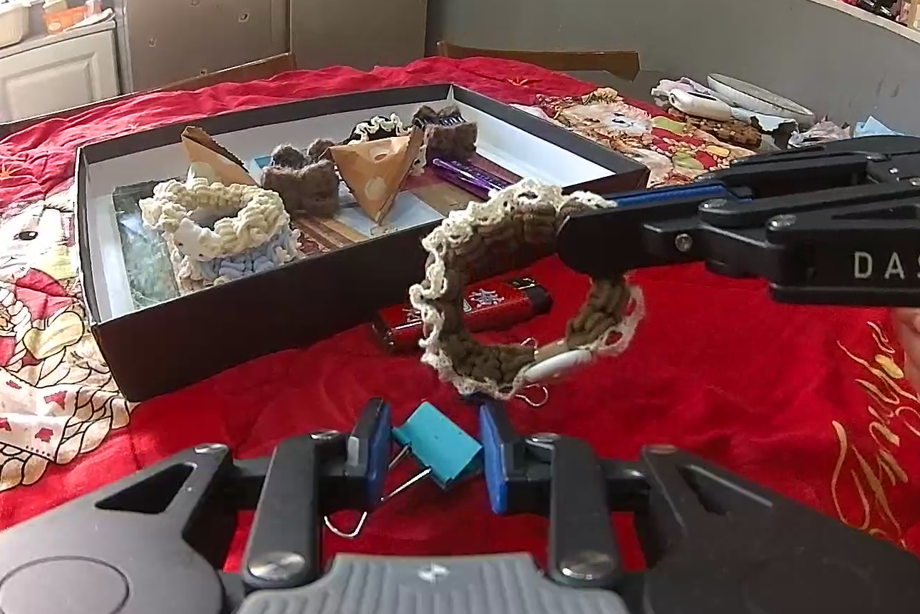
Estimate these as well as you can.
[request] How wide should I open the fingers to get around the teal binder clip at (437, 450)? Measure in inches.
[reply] Around 0.6 in.
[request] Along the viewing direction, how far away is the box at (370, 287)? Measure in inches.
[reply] Around 8.8 in.
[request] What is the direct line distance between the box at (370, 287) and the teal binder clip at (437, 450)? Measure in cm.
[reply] Around 9.3 cm.
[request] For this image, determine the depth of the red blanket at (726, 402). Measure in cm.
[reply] Around 19.7 cm.
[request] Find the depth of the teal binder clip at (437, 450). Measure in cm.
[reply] Around 15.0 cm.
